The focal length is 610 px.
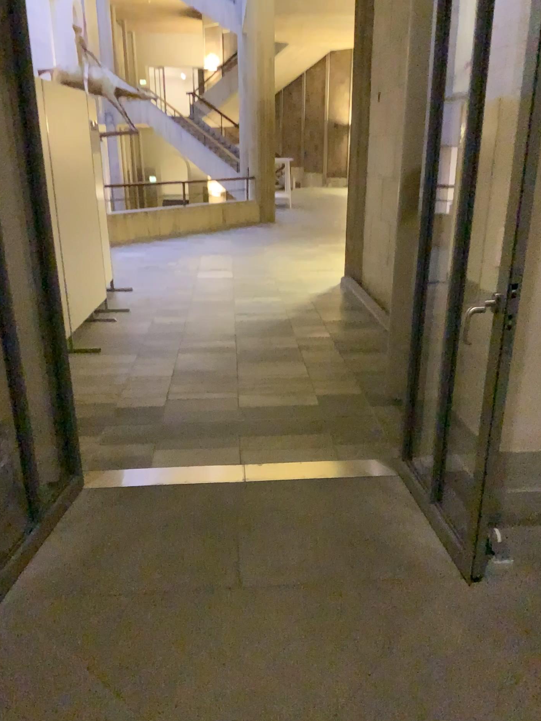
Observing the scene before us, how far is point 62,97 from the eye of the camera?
14.9 feet

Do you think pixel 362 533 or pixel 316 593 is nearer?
pixel 316 593

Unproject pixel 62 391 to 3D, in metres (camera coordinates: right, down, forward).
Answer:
(-0.94, 0.14, 2.79)

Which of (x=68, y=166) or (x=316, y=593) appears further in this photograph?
(x=68, y=166)

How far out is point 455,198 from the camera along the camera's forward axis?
2.22 meters

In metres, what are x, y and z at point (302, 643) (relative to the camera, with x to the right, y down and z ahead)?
(0.10, 0.91, 1.98)

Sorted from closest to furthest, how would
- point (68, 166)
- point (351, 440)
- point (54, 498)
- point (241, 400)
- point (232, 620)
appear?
point (232, 620) → point (54, 498) → point (351, 440) → point (241, 400) → point (68, 166)

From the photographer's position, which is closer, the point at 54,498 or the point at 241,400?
the point at 54,498

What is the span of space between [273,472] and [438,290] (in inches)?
46.6

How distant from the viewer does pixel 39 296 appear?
8.40ft

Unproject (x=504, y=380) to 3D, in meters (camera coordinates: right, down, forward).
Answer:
(0.78, 0.07, 2.06)

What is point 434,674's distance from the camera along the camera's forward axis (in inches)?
73.1

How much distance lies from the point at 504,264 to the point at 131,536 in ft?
5.74

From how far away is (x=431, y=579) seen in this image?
226 cm

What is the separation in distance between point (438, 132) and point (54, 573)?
2198 mm

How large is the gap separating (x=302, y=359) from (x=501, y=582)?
8.13ft

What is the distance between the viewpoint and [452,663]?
1897mm

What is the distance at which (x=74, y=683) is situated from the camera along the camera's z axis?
183 centimetres

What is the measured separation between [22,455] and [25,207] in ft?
3.27

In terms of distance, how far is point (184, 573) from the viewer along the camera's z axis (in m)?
2.30

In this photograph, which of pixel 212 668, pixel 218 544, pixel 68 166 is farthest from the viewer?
pixel 68 166

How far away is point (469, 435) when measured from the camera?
253 centimetres

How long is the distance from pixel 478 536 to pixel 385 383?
5.61ft
